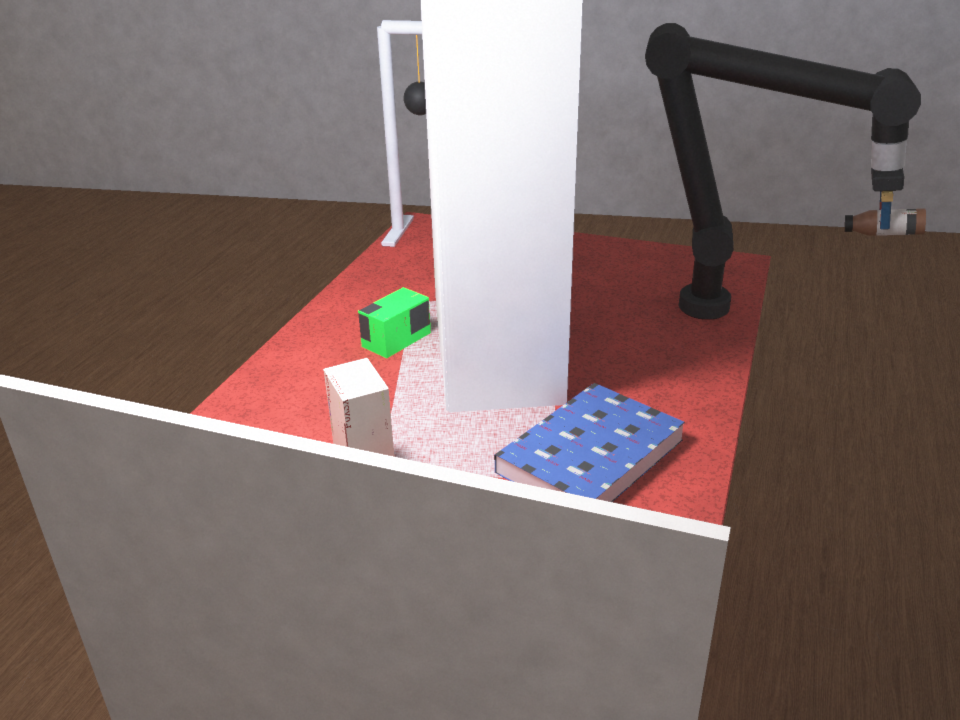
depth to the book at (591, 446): 1.3 m
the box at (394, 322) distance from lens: 1.6 m
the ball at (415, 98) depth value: 1.9 m
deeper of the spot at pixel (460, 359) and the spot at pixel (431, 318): The spot at pixel (431, 318)
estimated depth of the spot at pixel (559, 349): 1.4 m
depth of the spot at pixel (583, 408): 1.4 m
